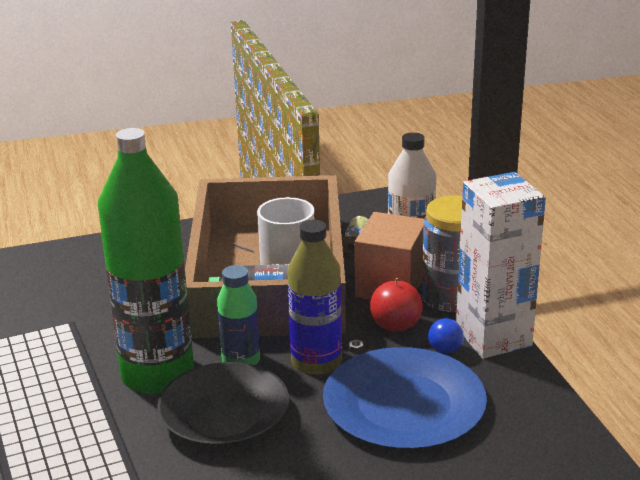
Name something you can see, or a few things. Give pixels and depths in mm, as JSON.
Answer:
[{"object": "plate", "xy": [223, 402], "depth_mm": 1256}]

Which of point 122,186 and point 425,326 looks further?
point 425,326

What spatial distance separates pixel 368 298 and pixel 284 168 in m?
1.537

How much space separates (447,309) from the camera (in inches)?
55.29

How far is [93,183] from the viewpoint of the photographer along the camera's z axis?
3.654 meters

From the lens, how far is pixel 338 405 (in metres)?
1.234

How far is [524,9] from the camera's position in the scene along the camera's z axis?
2.479 m

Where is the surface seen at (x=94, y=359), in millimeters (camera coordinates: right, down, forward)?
(-276, 146, 1341)

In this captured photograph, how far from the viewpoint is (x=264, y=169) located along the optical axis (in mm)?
3200

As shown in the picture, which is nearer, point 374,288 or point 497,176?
point 497,176

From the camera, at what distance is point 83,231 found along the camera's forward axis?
336.5cm

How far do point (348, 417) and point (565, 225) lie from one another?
2.250 metres

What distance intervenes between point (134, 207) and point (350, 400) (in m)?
0.329

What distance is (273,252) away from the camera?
4.801 feet

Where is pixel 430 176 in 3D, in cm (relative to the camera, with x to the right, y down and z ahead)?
(14.7, -8.5, 146.0)

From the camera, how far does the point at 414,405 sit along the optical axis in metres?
1.243

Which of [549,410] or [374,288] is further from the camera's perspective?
[374,288]

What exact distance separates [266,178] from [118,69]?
2.480m
